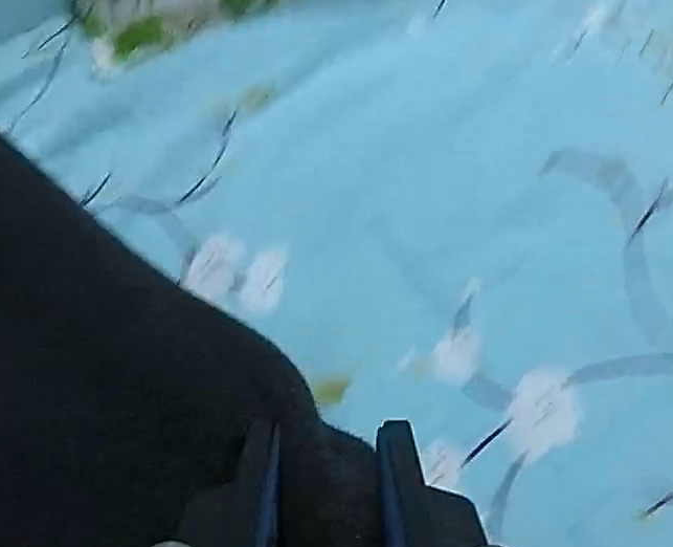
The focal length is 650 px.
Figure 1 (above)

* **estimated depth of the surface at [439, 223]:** 0.23 m
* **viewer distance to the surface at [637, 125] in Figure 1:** 0.25 m
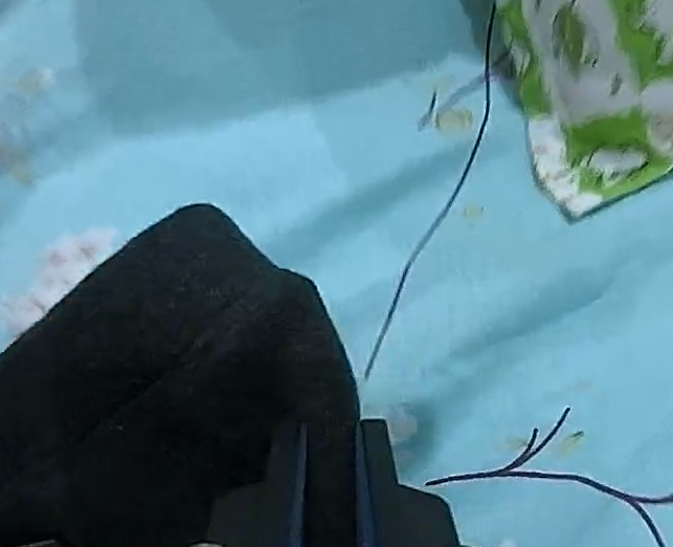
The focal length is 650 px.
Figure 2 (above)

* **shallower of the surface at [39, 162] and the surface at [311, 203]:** the surface at [311, 203]
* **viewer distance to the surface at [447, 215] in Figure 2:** 0.22 m
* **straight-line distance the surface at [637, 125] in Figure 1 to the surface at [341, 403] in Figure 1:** 0.17 m
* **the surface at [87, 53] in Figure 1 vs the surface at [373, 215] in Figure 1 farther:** the surface at [87, 53] in Figure 1
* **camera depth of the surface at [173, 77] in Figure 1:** 0.29 m
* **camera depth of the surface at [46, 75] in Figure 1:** 0.30 m
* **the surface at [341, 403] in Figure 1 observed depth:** 0.19 m
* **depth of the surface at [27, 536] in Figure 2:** 0.14 m
